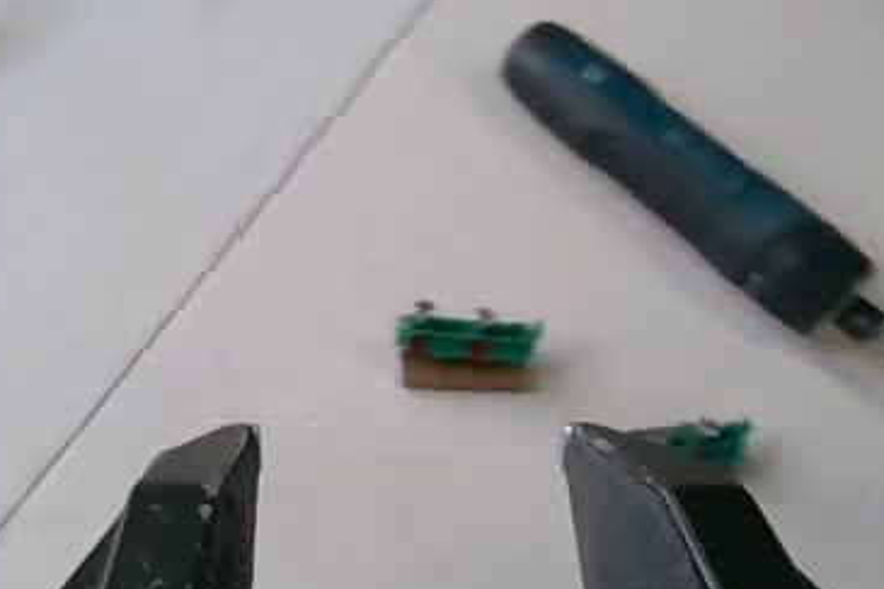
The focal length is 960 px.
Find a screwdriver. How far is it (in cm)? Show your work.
Location: (778, 253)
Edge pixels: (722, 273), (787, 191)
Size in the image = √((787 - 722)² + (273 - 191)²) = 105 px
Actual size ≈ 3.7 cm
Depth = focal length · actual size / size in the image = 960 · 3.7 / 105 = 33.8 cm
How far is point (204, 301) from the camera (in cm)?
32.5
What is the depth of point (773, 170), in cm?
39.0
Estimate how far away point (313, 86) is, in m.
0.391
